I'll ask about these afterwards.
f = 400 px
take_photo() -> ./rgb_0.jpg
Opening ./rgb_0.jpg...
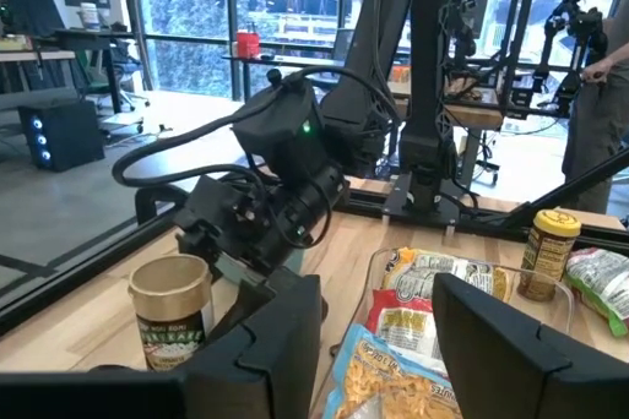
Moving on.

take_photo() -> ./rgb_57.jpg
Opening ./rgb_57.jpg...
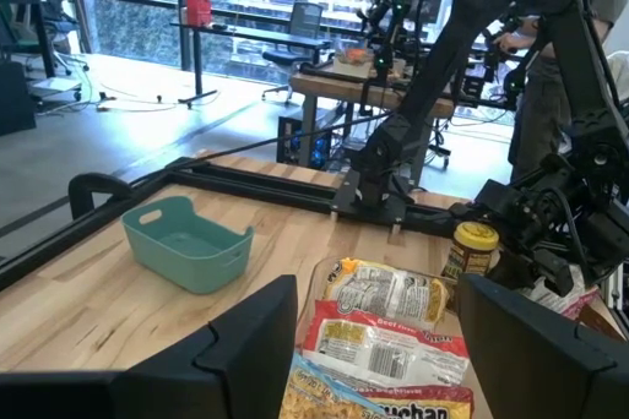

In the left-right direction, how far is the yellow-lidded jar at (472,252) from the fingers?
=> 14.3 centimeters to the right
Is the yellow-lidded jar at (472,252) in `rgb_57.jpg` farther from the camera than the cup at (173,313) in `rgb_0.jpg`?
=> Yes
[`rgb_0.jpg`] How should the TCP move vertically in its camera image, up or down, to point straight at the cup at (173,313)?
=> Down
